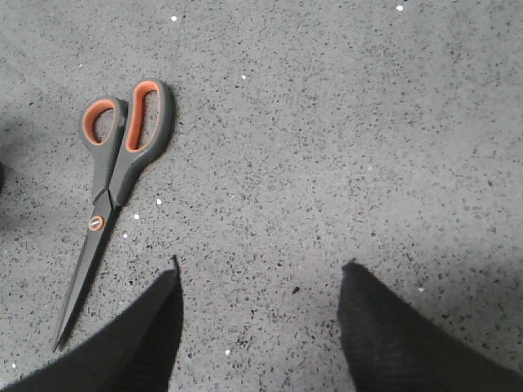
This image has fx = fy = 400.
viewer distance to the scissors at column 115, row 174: 11.1 in
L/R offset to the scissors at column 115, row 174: left: 4.1 in
